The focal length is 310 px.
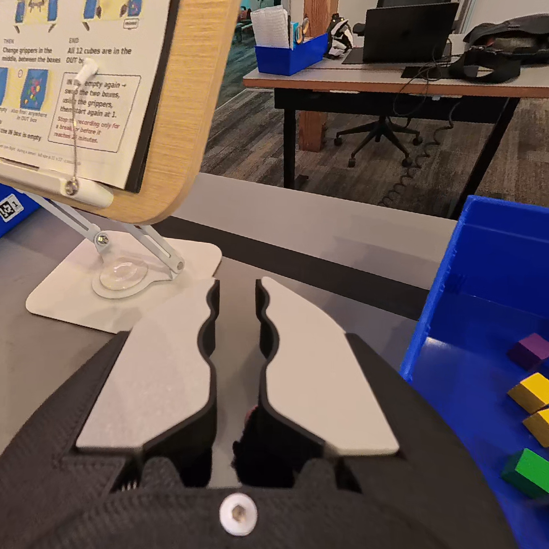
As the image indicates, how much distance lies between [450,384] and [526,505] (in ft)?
0.29

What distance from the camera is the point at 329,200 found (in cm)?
49.7

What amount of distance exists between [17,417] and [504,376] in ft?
1.46

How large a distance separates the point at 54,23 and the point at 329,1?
8.160 ft

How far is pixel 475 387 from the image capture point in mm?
277

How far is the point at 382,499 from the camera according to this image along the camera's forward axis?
0.05 m

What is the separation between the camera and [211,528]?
0.143ft

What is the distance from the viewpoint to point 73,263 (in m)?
0.41

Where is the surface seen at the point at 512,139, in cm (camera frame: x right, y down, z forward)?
(184.0, -104.5, 278.8)

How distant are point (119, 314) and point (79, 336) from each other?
5.0 cm

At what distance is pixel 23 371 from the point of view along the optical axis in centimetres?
29.1

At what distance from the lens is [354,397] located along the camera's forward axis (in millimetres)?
75

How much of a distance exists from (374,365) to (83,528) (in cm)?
7.3

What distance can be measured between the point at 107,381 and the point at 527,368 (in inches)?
13.39

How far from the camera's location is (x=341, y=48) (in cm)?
165.8

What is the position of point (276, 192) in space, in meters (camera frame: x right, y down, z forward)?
(-0.003, -0.132, 0.524)

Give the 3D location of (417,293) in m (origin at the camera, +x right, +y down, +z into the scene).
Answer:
(0.152, 0.023, 0.359)

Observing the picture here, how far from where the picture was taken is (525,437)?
0.25 meters
